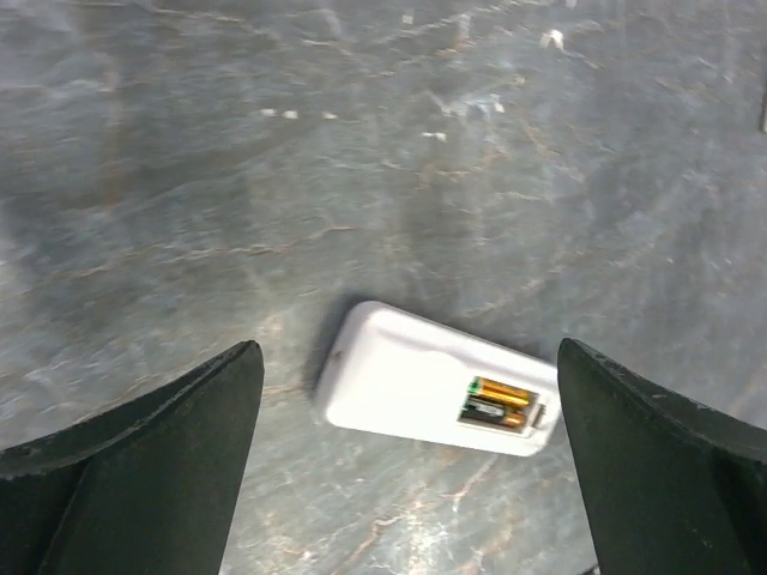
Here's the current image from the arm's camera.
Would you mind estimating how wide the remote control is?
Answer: Around 5 centimetres, I'd say.
